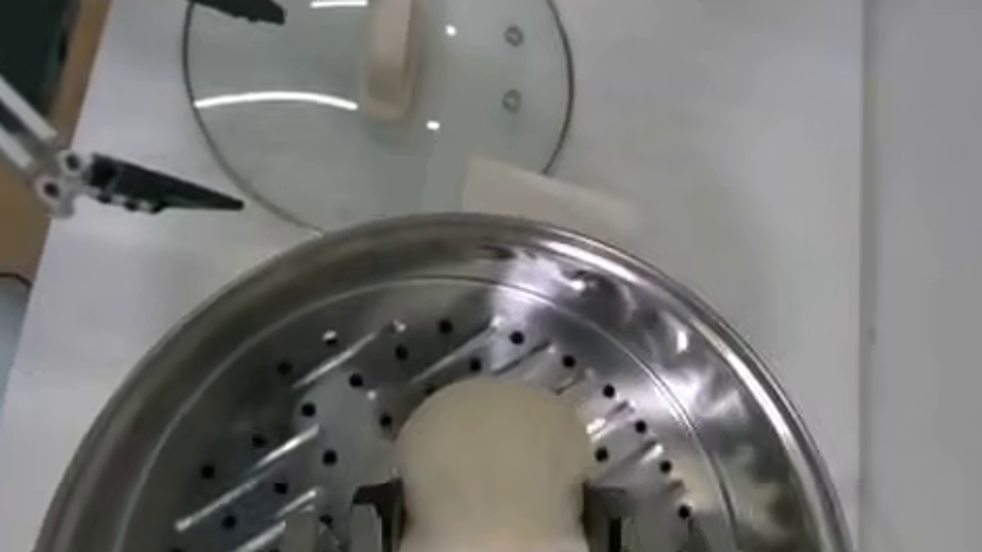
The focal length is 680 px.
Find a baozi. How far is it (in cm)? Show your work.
Location: (491, 471)
Opposite edges: (401, 469), (588, 469)
Span in the image = 588 - 401 = 187 px
Real span ~ 6.2 cm
Distance = focal length * real span / span in the image = 680 * 6.2 / 187 = 22.5 cm
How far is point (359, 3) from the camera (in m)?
0.498
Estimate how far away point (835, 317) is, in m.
0.527
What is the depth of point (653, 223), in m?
0.512
